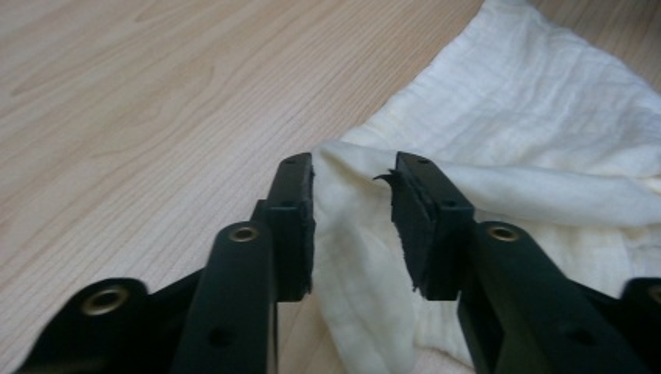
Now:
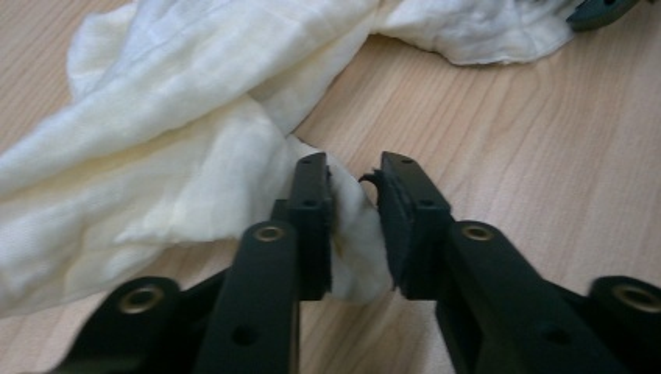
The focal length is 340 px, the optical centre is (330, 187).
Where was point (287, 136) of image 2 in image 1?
hidden
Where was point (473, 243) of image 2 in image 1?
on the gripper
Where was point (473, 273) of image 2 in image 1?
on the gripper
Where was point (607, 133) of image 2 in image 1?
out of view
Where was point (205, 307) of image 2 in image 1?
on the gripper
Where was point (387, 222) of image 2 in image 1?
on the gripper
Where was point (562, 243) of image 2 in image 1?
out of view
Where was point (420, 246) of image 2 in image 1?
on the gripper
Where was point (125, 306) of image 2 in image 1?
on the gripper
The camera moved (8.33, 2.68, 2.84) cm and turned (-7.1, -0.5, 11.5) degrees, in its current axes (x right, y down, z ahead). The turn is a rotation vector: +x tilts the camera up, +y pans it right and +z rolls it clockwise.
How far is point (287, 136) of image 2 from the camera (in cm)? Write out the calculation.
In image 1: hidden, so can't triangulate
Depth ≈ 11.0 cm
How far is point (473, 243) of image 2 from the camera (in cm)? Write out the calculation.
In image 1: it moves with the camera, so can't triangulate
Depth ≈ 6.9 cm
